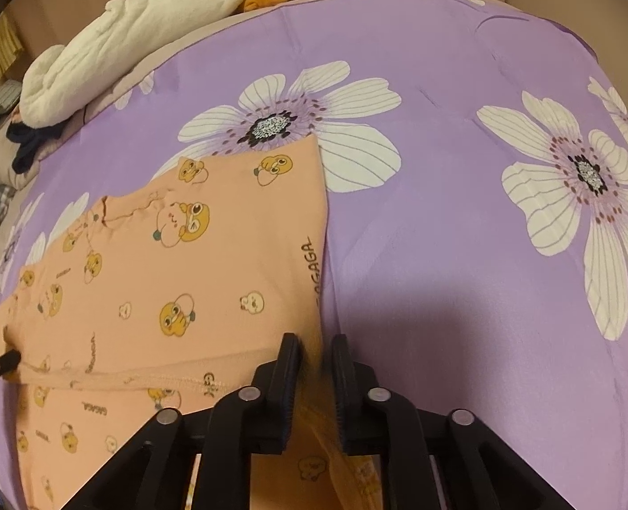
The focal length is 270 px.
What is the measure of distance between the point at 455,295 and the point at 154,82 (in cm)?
53.0

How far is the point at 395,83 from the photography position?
8.99 inches

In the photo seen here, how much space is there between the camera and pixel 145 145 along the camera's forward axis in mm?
271

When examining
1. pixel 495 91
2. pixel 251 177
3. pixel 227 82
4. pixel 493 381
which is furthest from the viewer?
pixel 227 82

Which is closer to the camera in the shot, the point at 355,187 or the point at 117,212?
the point at 355,187

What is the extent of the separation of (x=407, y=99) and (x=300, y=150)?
0.122 metres

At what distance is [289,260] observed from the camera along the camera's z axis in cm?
14.3

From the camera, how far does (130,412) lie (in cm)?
11.6

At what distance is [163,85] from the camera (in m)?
0.349

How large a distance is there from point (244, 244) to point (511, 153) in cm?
20.5

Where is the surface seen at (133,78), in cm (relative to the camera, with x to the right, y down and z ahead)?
(-33.9, -34.1, 35.5)

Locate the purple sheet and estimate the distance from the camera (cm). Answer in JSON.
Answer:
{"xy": [453, 234], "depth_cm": 13.8}

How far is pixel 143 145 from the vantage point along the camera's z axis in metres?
0.271

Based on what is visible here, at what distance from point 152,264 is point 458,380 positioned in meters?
0.194

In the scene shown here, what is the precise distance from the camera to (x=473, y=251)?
0.131 m

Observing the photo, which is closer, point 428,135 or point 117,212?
point 428,135

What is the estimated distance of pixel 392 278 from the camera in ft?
0.436

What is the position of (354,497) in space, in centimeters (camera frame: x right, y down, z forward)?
(1.6, 9.6, 7.7)
